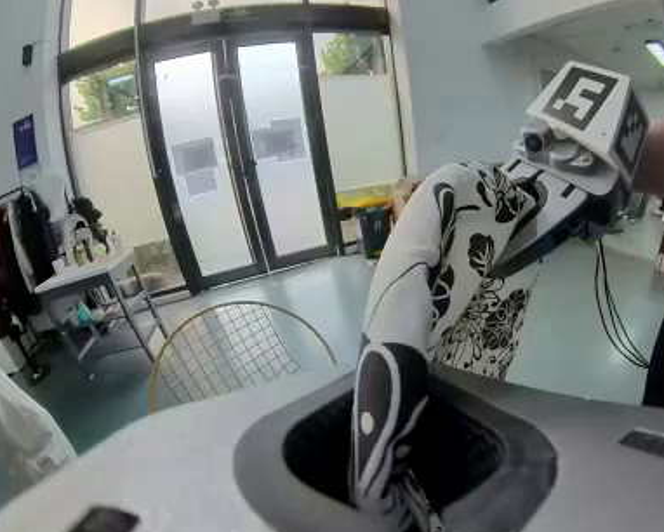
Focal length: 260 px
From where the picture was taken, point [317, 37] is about 215 centimetres away.
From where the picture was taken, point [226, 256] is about 285 centimetres away.
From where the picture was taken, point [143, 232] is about 258 centimetres away.
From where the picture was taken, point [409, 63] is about 212 centimetres away.
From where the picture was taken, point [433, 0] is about 184 centimetres away.
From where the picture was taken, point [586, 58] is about 209 centimetres away.
